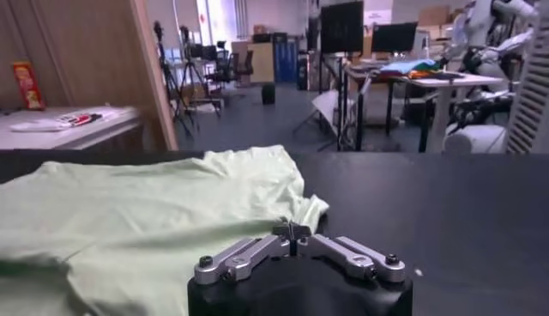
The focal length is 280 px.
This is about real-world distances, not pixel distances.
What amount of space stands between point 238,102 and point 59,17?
4.12 meters

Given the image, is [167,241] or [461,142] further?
[461,142]

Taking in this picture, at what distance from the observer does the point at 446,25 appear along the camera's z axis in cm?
563.0

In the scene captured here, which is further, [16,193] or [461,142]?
[461,142]

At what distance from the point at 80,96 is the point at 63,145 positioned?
0.80 metres

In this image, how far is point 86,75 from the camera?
4.624 feet

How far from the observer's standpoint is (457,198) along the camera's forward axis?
1.254 feet

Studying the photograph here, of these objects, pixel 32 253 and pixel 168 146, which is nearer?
pixel 32 253

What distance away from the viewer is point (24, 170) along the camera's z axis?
57.9 centimetres

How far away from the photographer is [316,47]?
2856mm

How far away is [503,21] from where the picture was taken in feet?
6.83

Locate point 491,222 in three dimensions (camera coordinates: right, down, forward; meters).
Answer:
(0.255, 0.071, 0.332)

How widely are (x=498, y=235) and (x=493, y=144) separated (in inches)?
95.79

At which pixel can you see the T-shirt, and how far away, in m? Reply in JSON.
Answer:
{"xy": [137, 215], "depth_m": 0.387}

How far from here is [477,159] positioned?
19.35 inches

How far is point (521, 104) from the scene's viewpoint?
104.7 cm

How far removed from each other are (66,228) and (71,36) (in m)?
1.38

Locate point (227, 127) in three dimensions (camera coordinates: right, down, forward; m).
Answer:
(-0.663, -0.483, 3.848)
